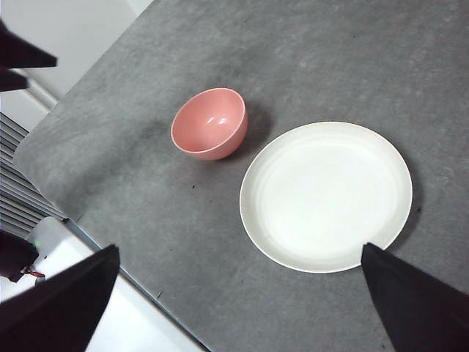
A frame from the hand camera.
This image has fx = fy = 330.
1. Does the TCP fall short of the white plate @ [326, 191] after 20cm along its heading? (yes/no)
Yes
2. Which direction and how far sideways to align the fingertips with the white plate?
Right by 11cm
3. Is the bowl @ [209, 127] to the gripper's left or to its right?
Left
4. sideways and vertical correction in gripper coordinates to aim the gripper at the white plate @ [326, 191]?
Right by 11cm, down by 10cm
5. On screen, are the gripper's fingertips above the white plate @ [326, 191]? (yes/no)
No
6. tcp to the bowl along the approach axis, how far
Approx. 43cm
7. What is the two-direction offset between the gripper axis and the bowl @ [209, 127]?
Left by 5cm, down by 5cm
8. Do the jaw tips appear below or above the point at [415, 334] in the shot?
Above
